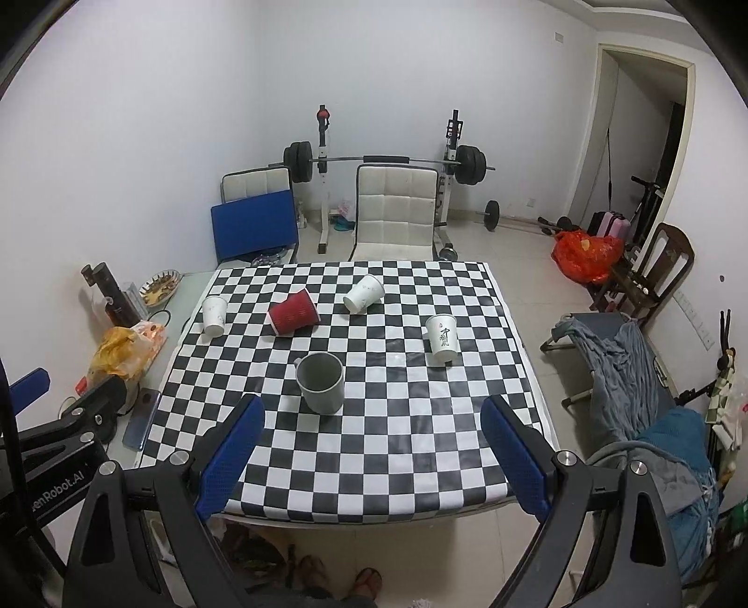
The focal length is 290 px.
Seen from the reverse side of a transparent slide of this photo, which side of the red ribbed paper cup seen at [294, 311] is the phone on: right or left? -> Right.
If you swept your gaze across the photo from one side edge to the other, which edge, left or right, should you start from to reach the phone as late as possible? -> Right.
